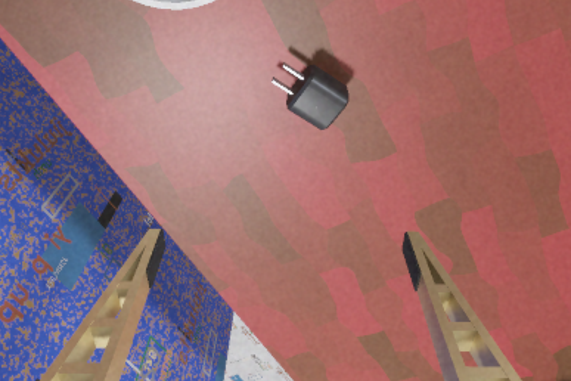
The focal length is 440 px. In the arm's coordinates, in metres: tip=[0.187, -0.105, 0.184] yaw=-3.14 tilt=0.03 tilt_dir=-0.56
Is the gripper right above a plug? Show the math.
Plug: at (315, 96)
Spot straight below the gripper: (290, 72)
Error right in the picture ~ 0.016 m
Error up in the picture ~ -0.006 m
Picture right, in the arm's axes = (cos(yaw), sin(yaw)) = (cos(-3.14), sin(-3.14)) = (-1.000, -0.002)
Picture up, in the arm's axes = (-sin(yaw), cos(yaw)) = (0.002, -1.000)
Move = error right * picture right + error up * picture up = 0.016 * (-1.000, -0.002) + (-0.006) * (0.002, -1.000) = (-0.016, 0.006) m
Goal = tip + move = (0.187, -0.105) + (-0.016, 0.006) = (0.171, -0.099) m
Distance to move = sqrt((-0.016)**2 + 0.006**2) = 0.017 m
Lined up (within 0.02 m)? 0.017 < 0.02, so yes
